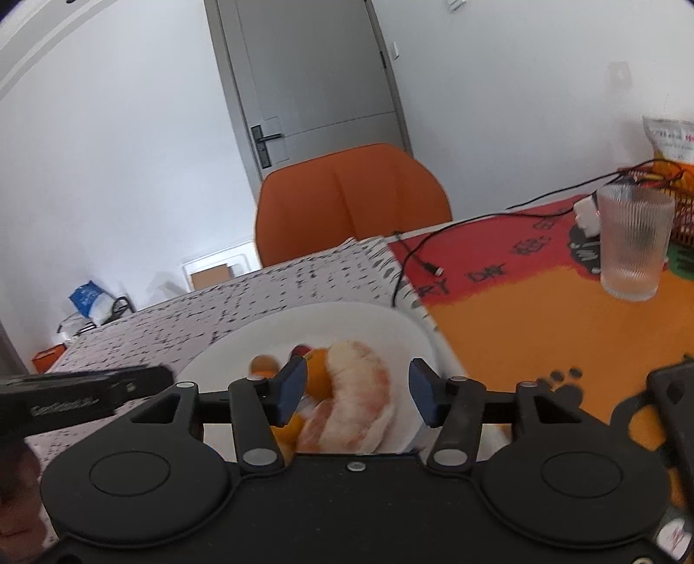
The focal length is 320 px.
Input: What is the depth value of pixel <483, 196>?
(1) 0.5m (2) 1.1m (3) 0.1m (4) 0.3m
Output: (2)
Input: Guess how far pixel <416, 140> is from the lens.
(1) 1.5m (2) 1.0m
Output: (1)
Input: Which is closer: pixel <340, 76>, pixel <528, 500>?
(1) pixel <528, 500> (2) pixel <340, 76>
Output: (1)
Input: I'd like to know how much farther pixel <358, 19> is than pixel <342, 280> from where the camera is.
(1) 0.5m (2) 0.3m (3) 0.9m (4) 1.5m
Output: (3)
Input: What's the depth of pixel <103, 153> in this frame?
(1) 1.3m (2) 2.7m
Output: (1)
